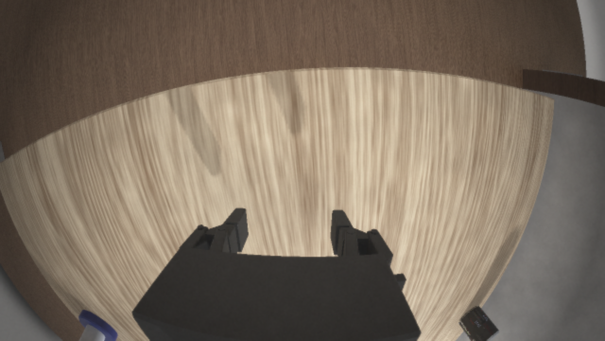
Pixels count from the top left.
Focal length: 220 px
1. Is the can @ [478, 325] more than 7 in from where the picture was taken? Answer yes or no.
yes
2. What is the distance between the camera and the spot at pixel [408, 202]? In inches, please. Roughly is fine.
Around 8 in.
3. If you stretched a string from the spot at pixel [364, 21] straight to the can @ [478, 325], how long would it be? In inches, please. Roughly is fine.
I'd say 40 in.
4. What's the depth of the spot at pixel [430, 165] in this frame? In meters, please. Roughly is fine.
Estimated at 0.19 m.
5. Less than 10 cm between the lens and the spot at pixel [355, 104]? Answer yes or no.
no
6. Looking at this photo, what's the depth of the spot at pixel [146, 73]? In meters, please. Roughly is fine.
I'd estimate 0.62 m.
